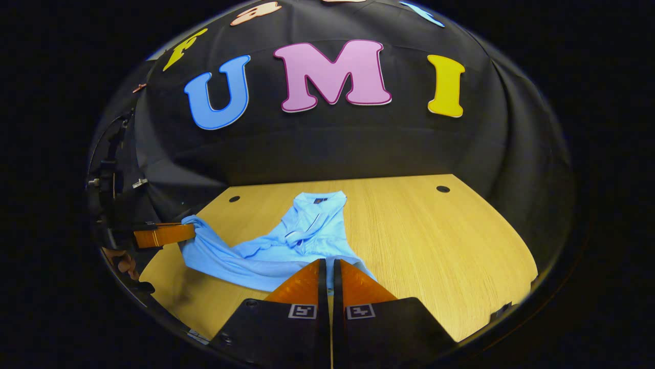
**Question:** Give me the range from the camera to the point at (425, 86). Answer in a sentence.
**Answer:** The point at (425, 86) sits about 387 millimetres away.

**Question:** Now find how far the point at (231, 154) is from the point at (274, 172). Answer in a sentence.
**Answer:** The distance is about 208 millimetres.

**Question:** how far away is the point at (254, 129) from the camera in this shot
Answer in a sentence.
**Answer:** It's about 517 millimetres away.

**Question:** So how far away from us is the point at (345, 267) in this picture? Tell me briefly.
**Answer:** 124 millimetres.

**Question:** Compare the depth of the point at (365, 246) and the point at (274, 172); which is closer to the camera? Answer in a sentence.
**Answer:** It looks like the point at (365, 246) is nearer.

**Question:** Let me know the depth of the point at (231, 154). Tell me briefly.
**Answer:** 576 millimetres or so.

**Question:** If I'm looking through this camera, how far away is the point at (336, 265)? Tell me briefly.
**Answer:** Close to 129 millimetres.

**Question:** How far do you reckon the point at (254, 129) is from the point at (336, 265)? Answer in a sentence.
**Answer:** I'd say 571 millimetres.

